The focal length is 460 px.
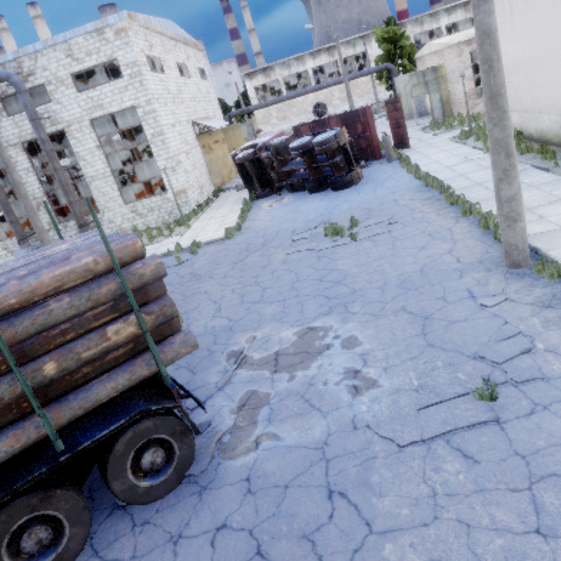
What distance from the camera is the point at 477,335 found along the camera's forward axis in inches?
314

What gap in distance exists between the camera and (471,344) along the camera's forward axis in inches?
307

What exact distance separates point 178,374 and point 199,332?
1.81 m

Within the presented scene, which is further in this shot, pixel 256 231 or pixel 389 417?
pixel 256 231

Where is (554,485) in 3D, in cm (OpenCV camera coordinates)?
(299, 222, 504)

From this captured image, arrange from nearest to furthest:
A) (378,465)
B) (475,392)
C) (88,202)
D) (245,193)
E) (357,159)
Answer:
(88,202), (378,465), (475,392), (357,159), (245,193)

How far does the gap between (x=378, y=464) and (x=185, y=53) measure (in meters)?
36.1

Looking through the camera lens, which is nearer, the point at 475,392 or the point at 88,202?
the point at 88,202

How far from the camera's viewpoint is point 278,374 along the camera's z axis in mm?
8735

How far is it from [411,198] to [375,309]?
8694mm

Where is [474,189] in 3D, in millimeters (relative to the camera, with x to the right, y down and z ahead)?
(6807, -3216, 15852)

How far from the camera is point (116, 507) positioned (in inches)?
267

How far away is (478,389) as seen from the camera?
6410 mm

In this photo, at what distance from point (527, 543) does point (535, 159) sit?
16.1 meters

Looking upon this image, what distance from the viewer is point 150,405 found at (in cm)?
638

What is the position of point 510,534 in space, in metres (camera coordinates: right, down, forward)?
(2.33, 2.56, 4.71)

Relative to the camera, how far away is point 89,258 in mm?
5432

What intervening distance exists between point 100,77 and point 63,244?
3821 centimetres

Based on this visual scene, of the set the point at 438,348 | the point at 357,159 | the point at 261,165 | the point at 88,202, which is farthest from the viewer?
the point at 261,165

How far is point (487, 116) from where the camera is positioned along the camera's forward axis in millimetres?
8737

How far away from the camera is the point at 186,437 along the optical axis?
673 cm

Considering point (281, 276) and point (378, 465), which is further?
point (281, 276)

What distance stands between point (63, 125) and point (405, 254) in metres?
22.6
